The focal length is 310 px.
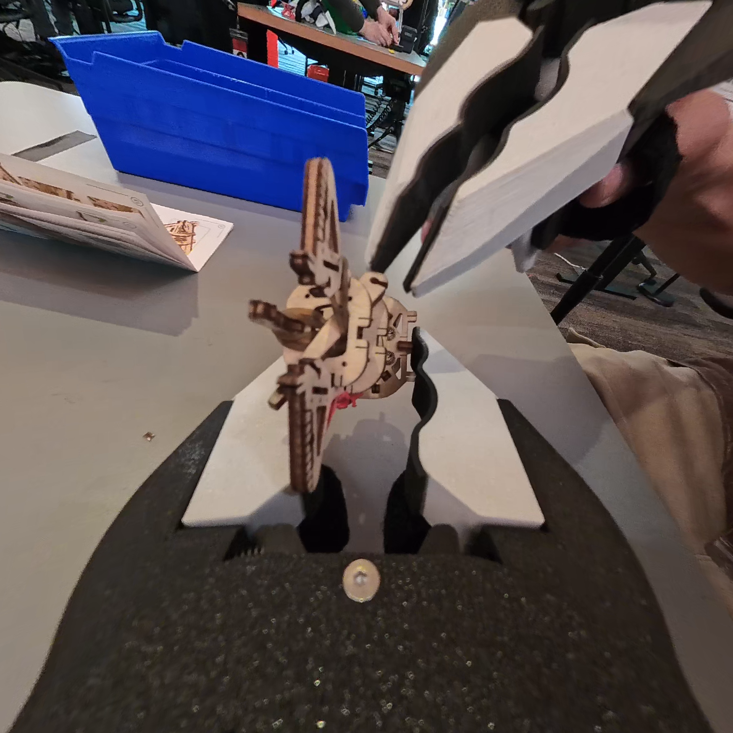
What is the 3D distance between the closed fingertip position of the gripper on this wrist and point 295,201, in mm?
300

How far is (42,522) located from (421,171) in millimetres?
207

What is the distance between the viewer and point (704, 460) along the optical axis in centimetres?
27.3

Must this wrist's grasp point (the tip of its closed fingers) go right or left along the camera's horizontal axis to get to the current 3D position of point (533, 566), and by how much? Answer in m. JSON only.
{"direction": "right", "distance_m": 0.030}

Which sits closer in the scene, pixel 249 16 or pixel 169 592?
pixel 169 592

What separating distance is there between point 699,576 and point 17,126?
2.505 ft

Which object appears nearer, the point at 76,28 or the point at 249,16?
the point at 249,16

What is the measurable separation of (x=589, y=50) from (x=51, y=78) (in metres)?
3.580

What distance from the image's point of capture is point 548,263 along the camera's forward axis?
2155 mm

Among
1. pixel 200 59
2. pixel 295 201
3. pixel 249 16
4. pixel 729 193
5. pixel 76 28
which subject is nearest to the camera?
pixel 729 193

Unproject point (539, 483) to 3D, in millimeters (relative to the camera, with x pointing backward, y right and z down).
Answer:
(-69, 39, 26)

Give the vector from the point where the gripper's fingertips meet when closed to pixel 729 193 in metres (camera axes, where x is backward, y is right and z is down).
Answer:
(-0.003, 0.183, -0.073)

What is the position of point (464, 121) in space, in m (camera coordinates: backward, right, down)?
(-0.094, 0.030, -0.074)

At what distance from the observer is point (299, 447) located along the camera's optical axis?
6.2cm

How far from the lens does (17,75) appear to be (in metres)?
1.921

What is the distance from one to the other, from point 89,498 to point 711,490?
439mm

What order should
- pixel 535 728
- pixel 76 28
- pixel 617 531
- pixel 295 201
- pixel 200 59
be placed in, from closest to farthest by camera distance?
pixel 535 728
pixel 617 531
pixel 295 201
pixel 200 59
pixel 76 28

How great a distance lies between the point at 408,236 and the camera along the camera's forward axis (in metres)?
0.097

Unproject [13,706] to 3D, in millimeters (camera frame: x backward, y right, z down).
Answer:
(-103, -118, 114)

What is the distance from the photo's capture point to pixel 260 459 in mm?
75

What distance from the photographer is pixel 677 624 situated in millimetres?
168

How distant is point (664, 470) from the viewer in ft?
0.871

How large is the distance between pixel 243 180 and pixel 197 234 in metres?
0.105

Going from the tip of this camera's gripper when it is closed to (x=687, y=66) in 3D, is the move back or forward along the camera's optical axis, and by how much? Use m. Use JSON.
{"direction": "back", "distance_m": 0.079}

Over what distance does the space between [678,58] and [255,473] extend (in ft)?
0.468

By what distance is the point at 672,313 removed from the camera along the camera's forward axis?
2.092 metres
